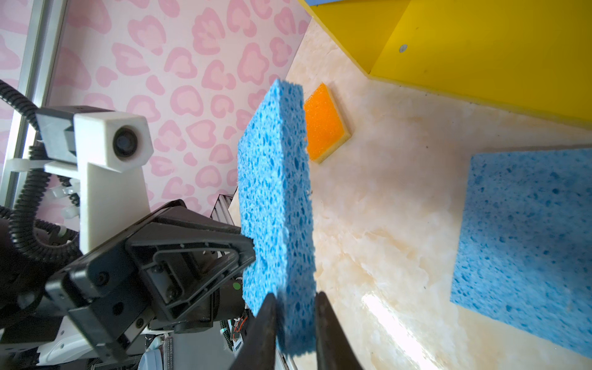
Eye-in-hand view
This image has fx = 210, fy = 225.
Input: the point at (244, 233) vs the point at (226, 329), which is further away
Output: the point at (226, 329)
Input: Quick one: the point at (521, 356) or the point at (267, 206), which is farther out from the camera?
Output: the point at (521, 356)
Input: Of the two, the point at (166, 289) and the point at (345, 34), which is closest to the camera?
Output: the point at (166, 289)
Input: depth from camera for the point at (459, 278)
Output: 169 millimeters
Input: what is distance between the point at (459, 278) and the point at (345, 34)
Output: 264 millimeters
